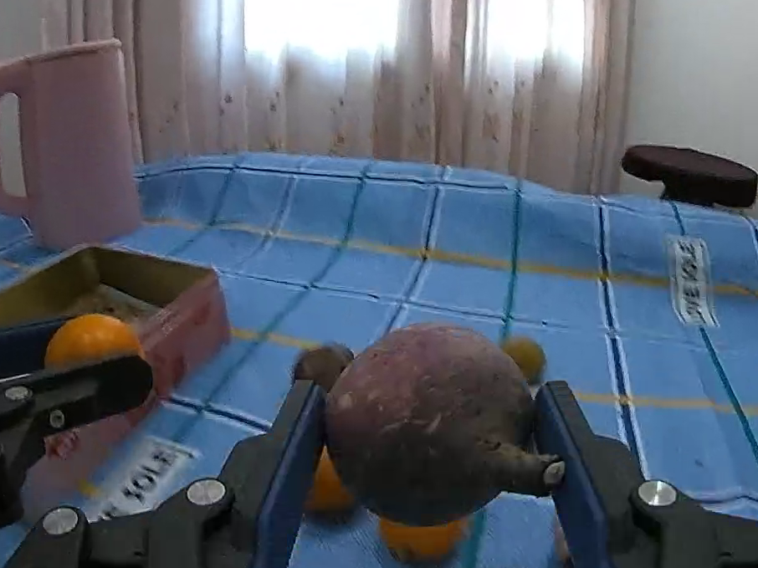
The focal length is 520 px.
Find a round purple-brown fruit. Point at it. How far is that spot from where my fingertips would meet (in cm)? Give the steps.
Where the fingertips would meet: pixel (430, 401), depth ≈ 12.9 cm
Round purple-brown fruit: pixel (431, 422), depth ≈ 9.9 cm
Ahead = object depth - fingertip depth = 9.9 - 12.9 = -3.0 cm
Right of the fingertips ≈ 0.0 cm
Down from the fingertips ≈ -0.4 cm
Straight-line distance = √(ahead² + right² + down²) = √((-3.0)² + 0.0² + (-0.4)²) = 3.0 cm
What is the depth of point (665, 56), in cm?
219.8
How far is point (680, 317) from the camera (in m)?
0.369
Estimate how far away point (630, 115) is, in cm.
240.2
